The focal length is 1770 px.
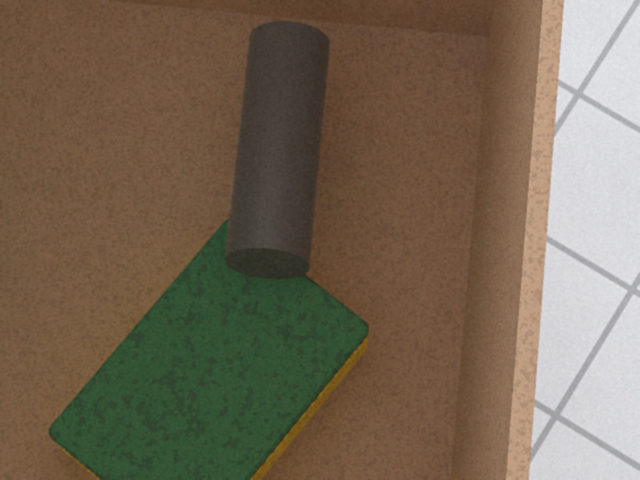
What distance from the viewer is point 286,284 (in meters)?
0.582

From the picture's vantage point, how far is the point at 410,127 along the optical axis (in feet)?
2.062

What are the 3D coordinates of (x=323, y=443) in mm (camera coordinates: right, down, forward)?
(1, 69, 599)

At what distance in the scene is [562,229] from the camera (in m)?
0.621

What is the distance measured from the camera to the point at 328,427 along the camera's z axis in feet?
1.969

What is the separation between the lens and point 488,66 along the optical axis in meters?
0.615

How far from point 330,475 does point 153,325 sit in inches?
3.12

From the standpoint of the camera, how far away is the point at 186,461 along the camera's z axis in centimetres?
56.7

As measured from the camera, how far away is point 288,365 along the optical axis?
575mm

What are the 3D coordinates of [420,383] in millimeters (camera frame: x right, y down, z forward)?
(34, 49, 604)

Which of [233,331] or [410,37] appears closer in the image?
[233,331]

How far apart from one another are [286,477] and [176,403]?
5.0cm

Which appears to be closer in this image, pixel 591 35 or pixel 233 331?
pixel 233 331

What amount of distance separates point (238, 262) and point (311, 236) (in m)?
0.025

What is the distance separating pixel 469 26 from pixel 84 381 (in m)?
0.184

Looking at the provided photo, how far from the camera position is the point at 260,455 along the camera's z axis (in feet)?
1.860

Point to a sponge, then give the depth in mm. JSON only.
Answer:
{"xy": [212, 377], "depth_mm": 574}
